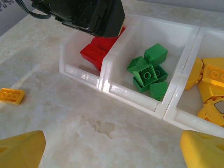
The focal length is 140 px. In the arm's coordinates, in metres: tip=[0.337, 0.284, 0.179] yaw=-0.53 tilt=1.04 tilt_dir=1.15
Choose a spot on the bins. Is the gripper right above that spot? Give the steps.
Bins: pixel (105, 84)
Spot straight below the gripper: (129, 160)
Error right in the picture: about -0.033 m
Error up in the picture: about 0.124 m
Picture right, in the arm's axes = (cos(yaw), sin(yaw)) = (cos(-0.53), sin(-0.53)) = (0.863, -0.506)
Picture up, in the arm's axes = (-sin(yaw), cos(yaw)) = (0.506, 0.863)
Move = error right * picture right + error up * picture up = -0.033 * (0.863, -0.506) + 0.124 * (0.506, 0.863) = (0.034, 0.124) m
New position = tip + move = (0.337, 0.284) + (0.034, 0.124) = (0.371, 0.408) m
Length of the move = sqrt(0.034^2 + 0.124^2) = 0.129 m
Lined up (within 0.02 m)? 0.129 >= 0.02, so no
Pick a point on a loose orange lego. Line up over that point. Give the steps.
Loose orange lego: pixel (11, 95)
Spot straight below the gripper: (129, 160)
Error right in the picture: about -0.264 m
Error up in the picture: about 0.134 m
Picture right, in the arm's axes = (cos(yaw), sin(yaw)) = (cos(-0.53), sin(-0.53)) = (0.863, -0.506)
Picture up, in the arm's axes = (-sin(yaw), cos(yaw)) = (0.506, 0.863)
Move = error right * picture right + error up * picture up = -0.264 * (0.863, -0.506) + 0.134 * (0.506, 0.863) = (-0.160, 0.249) m
New position = tip + move = (0.337, 0.284) + (-0.160, 0.249) = (0.177, 0.533) m
Length of the move = sqrt((-0.160)^2 + 0.249^2) = 0.296 m
Lined up to begin with (within 0.02 m)? 0.296 >= 0.02, so no
